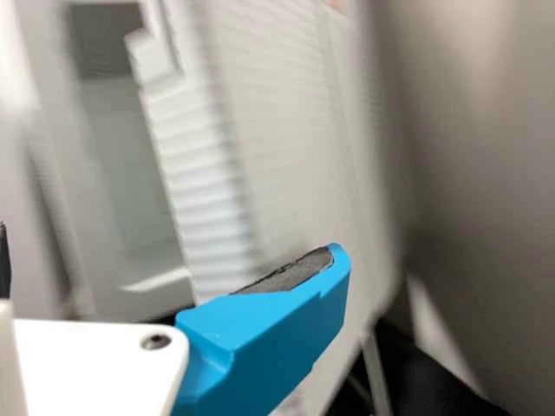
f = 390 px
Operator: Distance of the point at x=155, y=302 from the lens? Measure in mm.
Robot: 381
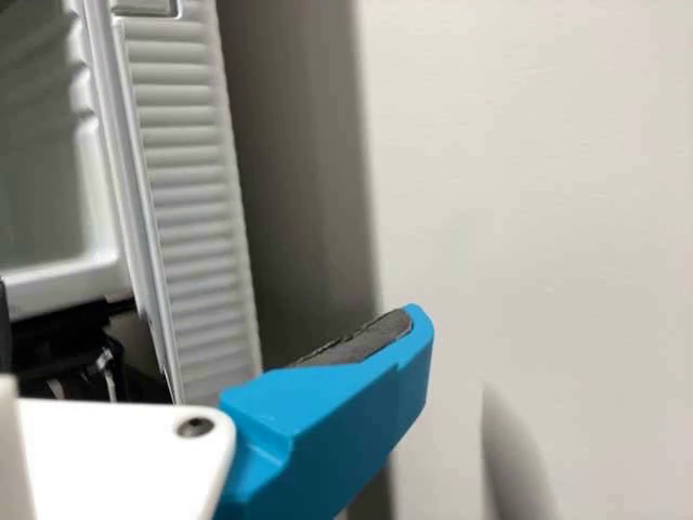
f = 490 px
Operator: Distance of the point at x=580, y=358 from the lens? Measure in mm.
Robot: 165
